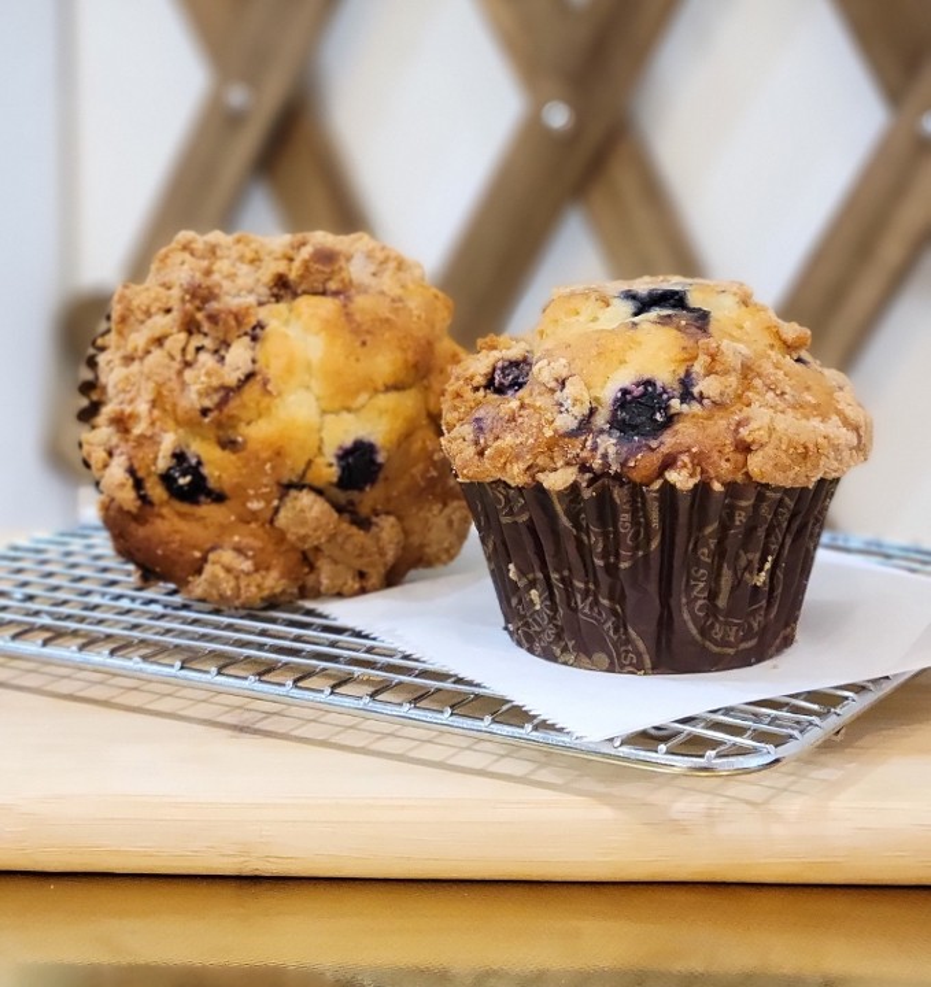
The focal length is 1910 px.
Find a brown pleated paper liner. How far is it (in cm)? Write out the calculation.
Position in the image: (651, 570)
Endpoints: (490, 568), (808, 573)
Apparent size = √((808 − 490)² + (573 − 568)²) = 318 px
True size ≈ 7.0 cm
Depth = focal length × true size ÷ apparent size = 1910 × 7.0 ÷ 318 = 42.0 cm
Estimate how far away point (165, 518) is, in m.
0.466
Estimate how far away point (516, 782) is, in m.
0.372
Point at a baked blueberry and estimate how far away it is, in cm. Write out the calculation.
Position in the image: (665, 303)
Endpoints: (620, 294), (710, 314)
Apparent size = √((710 − 620)² + (314 − 294)²) = 92 px
True size ≈ 2.1 cm
Depth = focal length × true size ÷ apparent size = 1910 × 2.1 ÷ 92 = 43.6 cm
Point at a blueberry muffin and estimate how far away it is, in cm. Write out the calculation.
Position in the image: (653, 474)
Endpoints: (587, 664), (715, 285)
Apparent size = √((715 − 587)² + (664 − 285)²) = 400 px
True size ≈ 8.7 cm
Depth = focal length × true size ÷ apparent size = 1910 × 8.7 ÷ 400 = 41.5 cm
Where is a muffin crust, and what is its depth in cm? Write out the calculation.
Position in the image: (653, 392)
Endpoints: (447, 392), (850, 392)
Apparent size = 850 − 447 = 403 px
True size ≈ 8.7 cm
Depth = focal length × true size ÷ apparent size = 1910 × 8.7 ÷ 403 = 41.2 cm
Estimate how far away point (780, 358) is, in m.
0.419
